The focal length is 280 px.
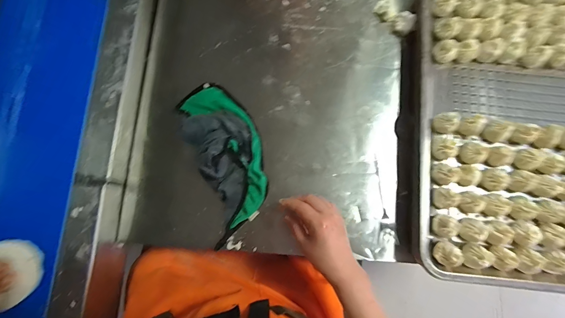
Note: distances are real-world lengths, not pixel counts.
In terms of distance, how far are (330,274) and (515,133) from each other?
41.1 centimetres

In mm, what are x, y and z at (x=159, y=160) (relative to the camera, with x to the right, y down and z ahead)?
(-229, 2, 515)

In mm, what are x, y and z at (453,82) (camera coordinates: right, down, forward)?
(326, -146, 529)

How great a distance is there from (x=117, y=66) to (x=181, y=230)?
0.325 meters

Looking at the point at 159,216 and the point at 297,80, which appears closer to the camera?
the point at 159,216

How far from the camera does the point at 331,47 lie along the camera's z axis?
1.915 ft

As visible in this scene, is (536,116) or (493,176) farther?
(536,116)

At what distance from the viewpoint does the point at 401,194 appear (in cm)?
51.8

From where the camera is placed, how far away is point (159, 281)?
520 mm

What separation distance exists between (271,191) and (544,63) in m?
0.572

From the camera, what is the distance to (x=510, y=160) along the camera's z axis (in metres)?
0.480

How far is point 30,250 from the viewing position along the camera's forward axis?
1.252 feet

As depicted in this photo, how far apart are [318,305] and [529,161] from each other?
1.458 ft

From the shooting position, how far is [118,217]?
50.7 centimetres

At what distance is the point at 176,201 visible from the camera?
511 mm

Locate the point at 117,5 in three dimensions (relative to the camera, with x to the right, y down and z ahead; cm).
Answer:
(-31.5, -29.2, 52.8)

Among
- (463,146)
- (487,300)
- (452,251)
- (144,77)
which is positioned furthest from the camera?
(487,300)

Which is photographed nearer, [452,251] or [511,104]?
[452,251]

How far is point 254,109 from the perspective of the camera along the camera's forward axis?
549 millimetres

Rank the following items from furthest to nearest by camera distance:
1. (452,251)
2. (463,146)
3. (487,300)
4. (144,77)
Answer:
(487,300) → (144,77) → (463,146) → (452,251)

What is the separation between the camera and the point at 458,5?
1.753 feet

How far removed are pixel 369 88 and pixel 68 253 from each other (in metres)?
0.615

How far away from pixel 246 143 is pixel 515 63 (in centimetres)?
54.1
